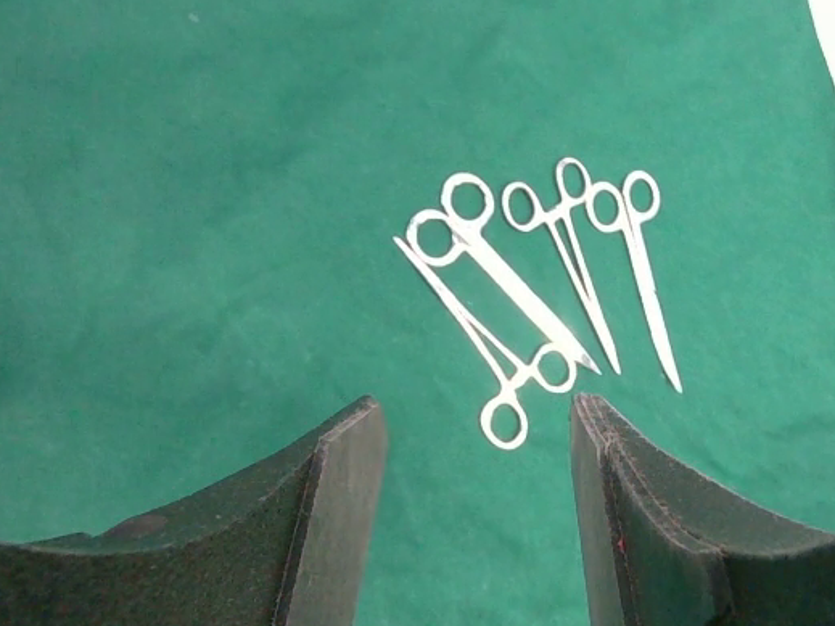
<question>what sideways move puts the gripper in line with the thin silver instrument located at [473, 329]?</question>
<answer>0.9 cm left</answer>
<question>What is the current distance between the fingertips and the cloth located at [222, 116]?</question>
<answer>20.1 cm</answer>
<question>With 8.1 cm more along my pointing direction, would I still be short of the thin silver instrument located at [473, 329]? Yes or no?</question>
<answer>Yes</answer>
